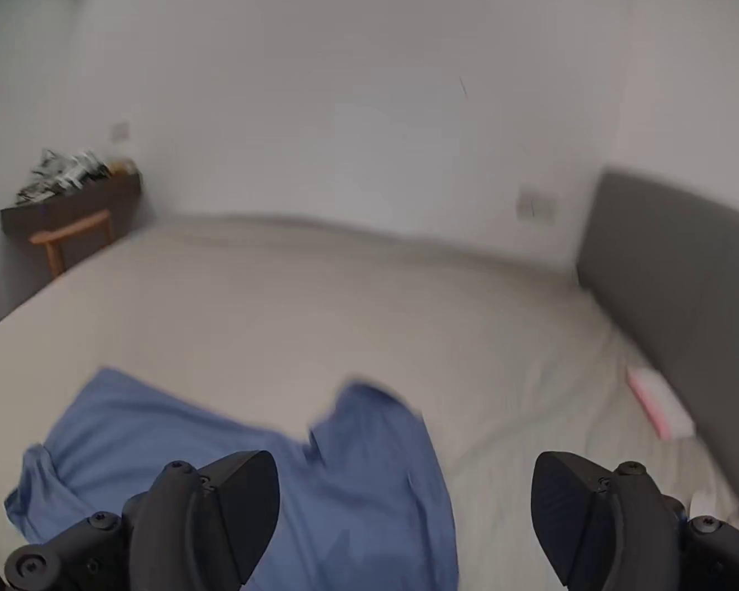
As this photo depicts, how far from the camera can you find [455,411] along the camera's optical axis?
1.705 ft

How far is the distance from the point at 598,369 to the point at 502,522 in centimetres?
52.7

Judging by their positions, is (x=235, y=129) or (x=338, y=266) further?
(x=235, y=129)

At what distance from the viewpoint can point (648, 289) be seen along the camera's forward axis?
704mm

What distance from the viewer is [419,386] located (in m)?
0.574

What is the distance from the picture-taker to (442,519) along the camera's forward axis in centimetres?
34.0

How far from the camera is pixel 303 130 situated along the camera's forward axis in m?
1.212

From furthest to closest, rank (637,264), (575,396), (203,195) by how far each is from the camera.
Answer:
(203,195) → (637,264) → (575,396)

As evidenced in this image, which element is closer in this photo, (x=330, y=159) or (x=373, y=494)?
(x=373, y=494)

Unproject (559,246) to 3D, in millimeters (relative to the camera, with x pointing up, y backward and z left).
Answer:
(231, -1226, -842)

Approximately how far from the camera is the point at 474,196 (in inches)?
48.03

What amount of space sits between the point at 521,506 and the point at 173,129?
191.5 cm

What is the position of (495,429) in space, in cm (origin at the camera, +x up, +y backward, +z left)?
(-23.3, -48.2, -21.6)

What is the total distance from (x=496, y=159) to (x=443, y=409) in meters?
1.045

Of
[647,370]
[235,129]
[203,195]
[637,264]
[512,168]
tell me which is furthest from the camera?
[203,195]

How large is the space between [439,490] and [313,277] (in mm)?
705

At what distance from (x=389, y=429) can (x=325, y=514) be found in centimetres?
17.1

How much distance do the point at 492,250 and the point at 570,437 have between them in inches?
38.59

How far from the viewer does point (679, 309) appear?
56.0 cm

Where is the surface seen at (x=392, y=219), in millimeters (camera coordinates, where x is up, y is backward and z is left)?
(327, -1329, -93)

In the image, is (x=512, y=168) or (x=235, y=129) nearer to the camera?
(x=512, y=168)

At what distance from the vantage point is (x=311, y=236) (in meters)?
1.273

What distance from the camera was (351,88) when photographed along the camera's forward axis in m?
1.103
